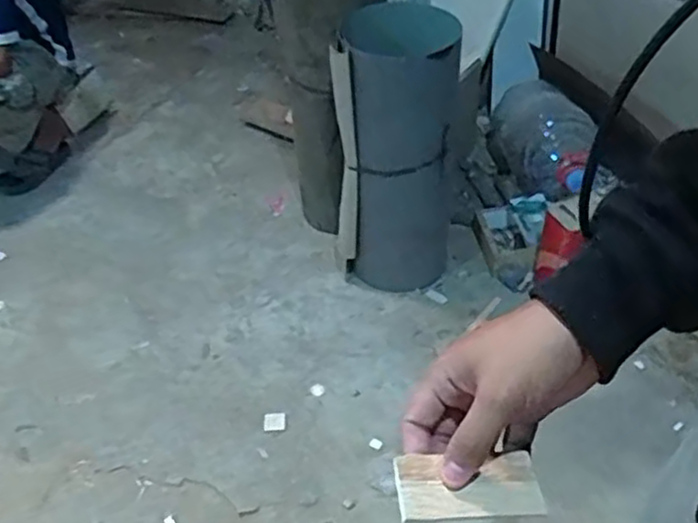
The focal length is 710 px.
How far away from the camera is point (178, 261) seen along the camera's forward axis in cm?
198.3

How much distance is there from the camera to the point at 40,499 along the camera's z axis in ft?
4.736

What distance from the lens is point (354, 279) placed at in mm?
1812

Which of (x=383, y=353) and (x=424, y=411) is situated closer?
(x=424, y=411)

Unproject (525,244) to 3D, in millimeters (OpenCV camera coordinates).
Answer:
(458, -43, 1822)

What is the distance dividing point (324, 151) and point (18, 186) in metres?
1.125

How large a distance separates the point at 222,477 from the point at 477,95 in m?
1.389

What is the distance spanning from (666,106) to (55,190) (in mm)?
1976

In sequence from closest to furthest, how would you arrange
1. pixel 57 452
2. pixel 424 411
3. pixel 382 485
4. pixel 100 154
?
pixel 424 411 → pixel 382 485 → pixel 57 452 → pixel 100 154

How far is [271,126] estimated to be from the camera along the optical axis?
239.3 centimetres

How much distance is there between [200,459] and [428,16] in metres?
1.032

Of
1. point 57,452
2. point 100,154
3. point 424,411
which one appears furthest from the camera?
point 100,154

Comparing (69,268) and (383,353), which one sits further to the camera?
(69,268)

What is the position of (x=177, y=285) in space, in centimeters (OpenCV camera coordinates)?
(-45.6, 6.6, 190.3)

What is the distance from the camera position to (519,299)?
1711mm

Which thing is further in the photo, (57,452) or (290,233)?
(290,233)

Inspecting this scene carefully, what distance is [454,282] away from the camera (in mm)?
1835

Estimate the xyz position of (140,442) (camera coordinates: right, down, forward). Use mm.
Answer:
(-446, 390, 1516)

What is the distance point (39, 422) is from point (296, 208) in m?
0.910

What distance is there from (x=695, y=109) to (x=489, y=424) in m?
2.244

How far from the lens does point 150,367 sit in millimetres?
1673

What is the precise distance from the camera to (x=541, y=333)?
14.89 inches

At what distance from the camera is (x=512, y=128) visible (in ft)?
6.581
